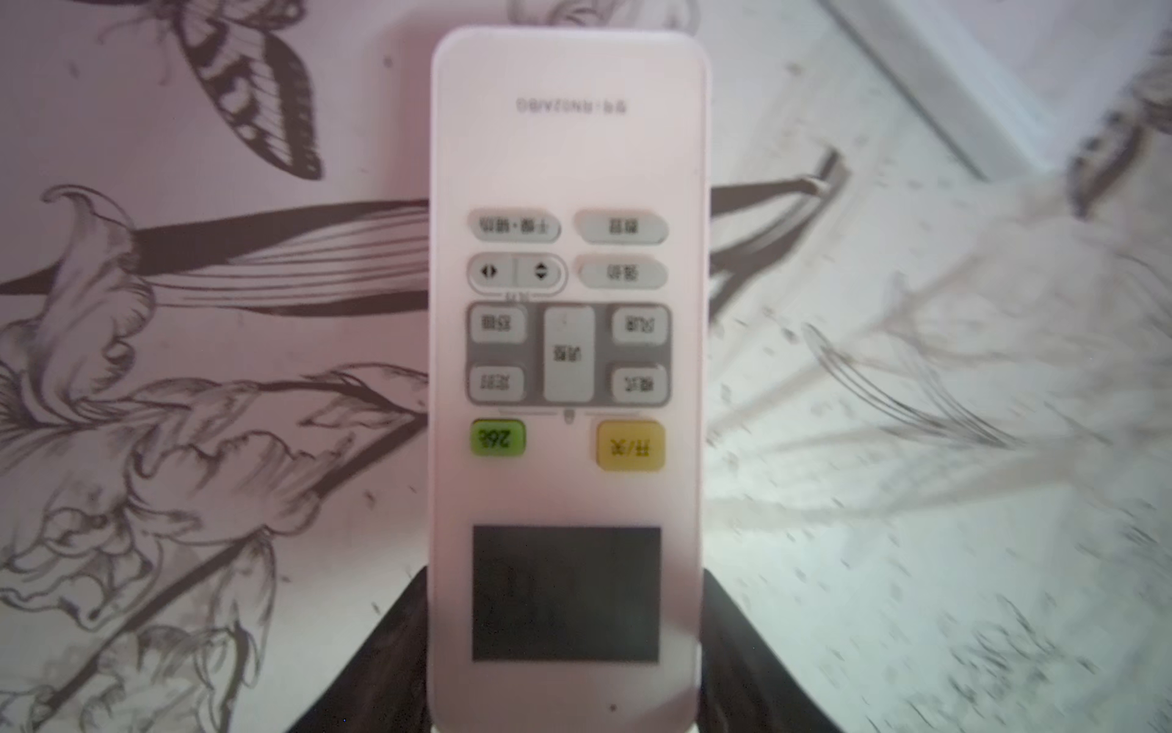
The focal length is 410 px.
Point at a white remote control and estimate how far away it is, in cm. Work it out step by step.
Position in the image: (567, 113)
Edges: (429, 379), (703, 382)
Size in the image = √((703 − 429)² + (382 − 379)²) = 274 px
Actual size ≈ 5.3 cm
Distance = focal length × actual size / size in the image = 410 × 5.3 / 274 = 7.9 cm
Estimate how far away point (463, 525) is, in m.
0.079
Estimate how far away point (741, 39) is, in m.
0.112
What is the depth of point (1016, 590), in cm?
13.6
